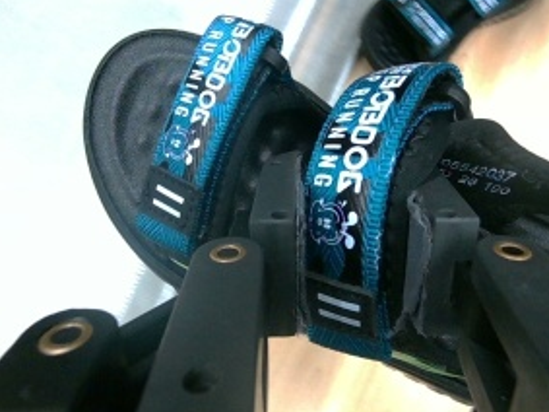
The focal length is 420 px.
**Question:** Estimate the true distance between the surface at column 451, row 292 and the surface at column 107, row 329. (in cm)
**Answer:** 6.4

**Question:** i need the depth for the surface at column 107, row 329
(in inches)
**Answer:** 2.6

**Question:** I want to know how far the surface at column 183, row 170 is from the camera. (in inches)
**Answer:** 4.7

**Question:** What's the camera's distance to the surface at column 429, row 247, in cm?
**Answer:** 8.2

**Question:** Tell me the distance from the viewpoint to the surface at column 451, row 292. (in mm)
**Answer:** 84

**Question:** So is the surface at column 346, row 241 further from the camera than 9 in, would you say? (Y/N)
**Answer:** N

